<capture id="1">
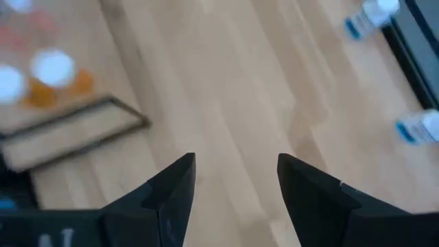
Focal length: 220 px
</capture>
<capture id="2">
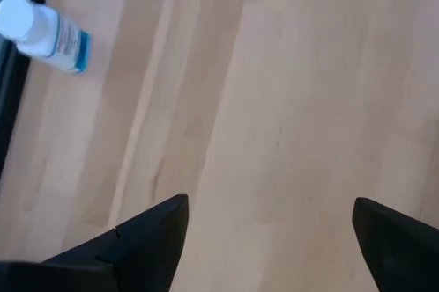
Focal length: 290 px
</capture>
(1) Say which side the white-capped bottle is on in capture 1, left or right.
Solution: right
